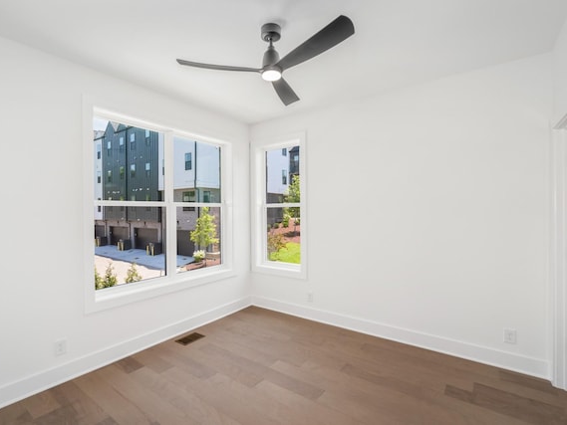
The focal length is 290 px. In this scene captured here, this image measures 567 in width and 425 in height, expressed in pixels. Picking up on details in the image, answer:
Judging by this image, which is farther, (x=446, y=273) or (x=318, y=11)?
(x=446, y=273)

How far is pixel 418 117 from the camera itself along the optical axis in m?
3.08

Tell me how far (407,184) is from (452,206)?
481mm

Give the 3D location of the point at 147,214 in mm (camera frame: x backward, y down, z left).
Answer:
(-3207, 24, 1538)

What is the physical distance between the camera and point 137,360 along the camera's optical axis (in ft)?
8.92

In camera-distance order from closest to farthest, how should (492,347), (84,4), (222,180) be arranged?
(84,4) < (492,347) < (222,180)

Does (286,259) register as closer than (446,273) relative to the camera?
No

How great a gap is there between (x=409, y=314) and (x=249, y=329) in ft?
5.93

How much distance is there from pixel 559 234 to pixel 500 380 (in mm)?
1289

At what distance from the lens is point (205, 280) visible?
368cm

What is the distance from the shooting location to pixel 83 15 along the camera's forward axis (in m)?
1.90

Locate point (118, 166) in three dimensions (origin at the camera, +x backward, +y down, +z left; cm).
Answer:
(-294, -48, 173)

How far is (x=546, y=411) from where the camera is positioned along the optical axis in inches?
83.1

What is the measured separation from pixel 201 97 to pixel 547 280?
148 inches

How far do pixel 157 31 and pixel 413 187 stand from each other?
2.73m

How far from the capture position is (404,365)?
2.70 metres

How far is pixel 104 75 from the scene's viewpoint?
267 centimetres

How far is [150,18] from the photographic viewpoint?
194 cm

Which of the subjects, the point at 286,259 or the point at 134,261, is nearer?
the point at 134,261

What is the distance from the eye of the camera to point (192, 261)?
3725 millimetres

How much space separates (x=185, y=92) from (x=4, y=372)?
2913 mm

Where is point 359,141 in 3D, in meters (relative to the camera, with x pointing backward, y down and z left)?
(-3.45, -0.83, -0.89)

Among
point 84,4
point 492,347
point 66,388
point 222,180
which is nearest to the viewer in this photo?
point 84,4
